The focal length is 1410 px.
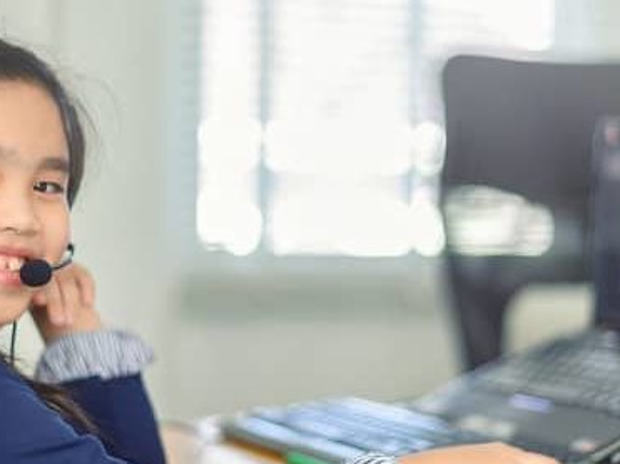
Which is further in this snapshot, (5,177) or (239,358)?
(239,358)

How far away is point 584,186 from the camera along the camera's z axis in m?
2.18

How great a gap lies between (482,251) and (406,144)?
761 millimetres

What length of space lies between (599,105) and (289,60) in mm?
777

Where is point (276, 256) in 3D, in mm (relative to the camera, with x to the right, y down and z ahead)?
(-65, 47, 2760)

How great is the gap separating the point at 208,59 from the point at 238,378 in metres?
0.62

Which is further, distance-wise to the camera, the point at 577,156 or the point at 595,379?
the point at 577,156

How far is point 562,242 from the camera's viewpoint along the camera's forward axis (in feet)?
7.10

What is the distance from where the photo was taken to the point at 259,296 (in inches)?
108

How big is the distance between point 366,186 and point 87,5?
2.21 feet

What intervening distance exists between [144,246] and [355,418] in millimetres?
1238

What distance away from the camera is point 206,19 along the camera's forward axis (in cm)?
272

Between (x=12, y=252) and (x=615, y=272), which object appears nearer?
(x=12, y=252)

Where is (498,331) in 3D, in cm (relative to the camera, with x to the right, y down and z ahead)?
(29, 15, 215)

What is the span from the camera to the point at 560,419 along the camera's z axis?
130cm

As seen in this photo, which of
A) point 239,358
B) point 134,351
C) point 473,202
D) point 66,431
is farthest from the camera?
point 239,358

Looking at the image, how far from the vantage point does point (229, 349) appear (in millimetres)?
2721

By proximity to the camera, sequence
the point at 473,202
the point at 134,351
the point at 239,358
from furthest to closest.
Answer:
the point at 239,358, the point at 473,202, the point at 134,351

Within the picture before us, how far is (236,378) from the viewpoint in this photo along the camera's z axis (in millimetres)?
2730

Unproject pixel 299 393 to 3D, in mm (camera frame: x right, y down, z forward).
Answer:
(-20, 316, 2770)

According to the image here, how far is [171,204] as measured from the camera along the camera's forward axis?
2.72 m

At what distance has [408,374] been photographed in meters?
2.87

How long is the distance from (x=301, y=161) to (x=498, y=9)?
1.92 ft
